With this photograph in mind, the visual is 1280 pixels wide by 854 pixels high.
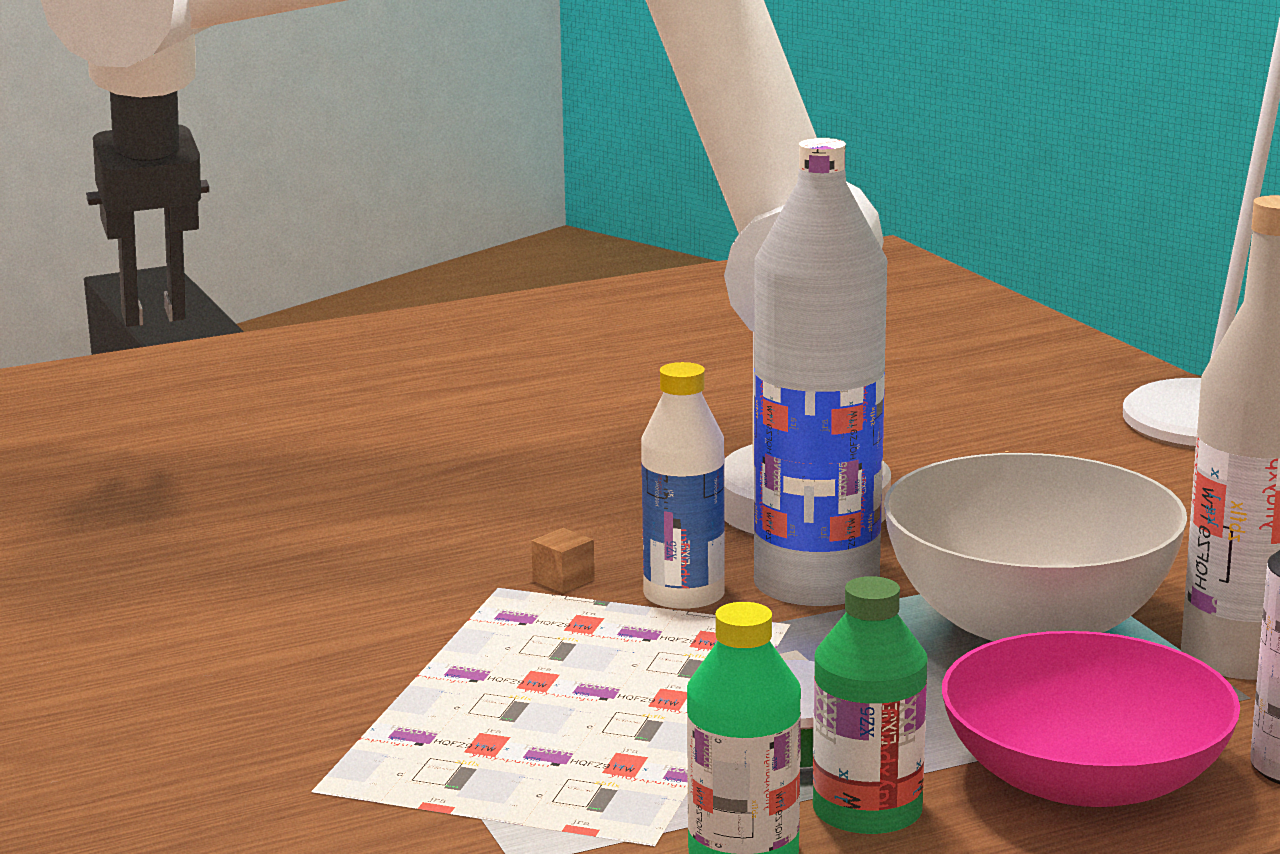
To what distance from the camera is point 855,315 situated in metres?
1.50

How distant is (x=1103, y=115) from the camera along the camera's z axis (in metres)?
4.53

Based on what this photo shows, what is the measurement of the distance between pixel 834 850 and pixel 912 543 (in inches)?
10.43

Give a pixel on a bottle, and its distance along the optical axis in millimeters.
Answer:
[683, 494], 1541 millimeters

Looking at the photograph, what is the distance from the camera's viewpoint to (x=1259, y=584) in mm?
1434

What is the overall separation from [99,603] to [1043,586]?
0.65 m

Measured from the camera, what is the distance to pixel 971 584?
1.45 m

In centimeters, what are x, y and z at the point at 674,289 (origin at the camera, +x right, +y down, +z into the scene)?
(3.4, -13.5, 226.0)

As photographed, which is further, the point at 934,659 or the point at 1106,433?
the point at 1106,433

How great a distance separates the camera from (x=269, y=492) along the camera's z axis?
5.836 feet

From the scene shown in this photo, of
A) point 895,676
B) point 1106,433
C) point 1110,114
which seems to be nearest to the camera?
point 895,676

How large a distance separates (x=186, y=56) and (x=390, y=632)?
44.1 centimetres

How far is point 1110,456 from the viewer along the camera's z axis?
182.4 cm

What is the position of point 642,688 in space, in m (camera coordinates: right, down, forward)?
(0.002, 0.165, 1.458)

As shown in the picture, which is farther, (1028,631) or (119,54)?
(119,54)

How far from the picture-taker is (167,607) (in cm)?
158.4

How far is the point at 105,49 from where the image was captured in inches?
62.44

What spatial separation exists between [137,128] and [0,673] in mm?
415
